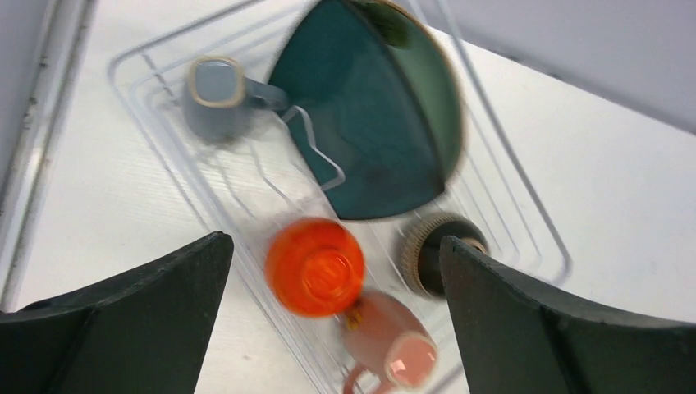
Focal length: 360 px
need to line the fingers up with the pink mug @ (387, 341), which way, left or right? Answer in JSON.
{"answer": "right"}
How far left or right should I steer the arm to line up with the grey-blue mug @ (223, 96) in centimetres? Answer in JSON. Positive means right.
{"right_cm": -9.7}
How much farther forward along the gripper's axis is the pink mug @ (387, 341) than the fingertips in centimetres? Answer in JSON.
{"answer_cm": 2.4}
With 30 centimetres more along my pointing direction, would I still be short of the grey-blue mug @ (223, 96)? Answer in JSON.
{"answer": false}
